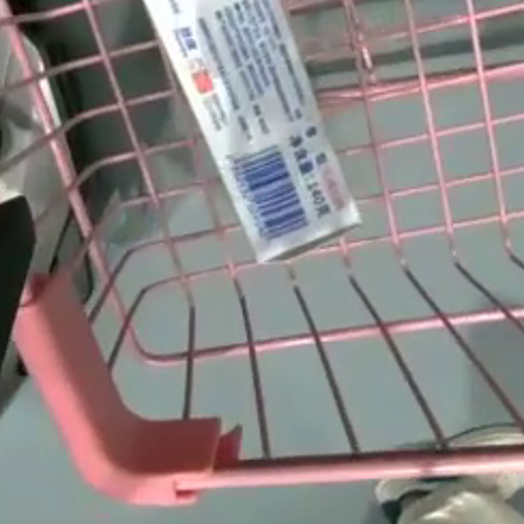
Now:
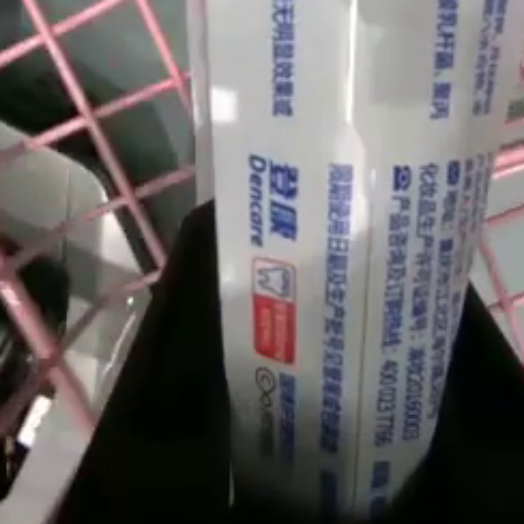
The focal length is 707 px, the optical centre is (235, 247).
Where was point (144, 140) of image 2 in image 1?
[81, 31]
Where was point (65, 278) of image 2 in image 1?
out of view
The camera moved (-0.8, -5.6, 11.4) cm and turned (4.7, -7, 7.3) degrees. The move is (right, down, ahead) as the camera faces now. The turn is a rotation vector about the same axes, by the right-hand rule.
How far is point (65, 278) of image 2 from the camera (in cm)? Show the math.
In image 1: out of view, so can't triangulate
Depth ≈ 63.1 cm
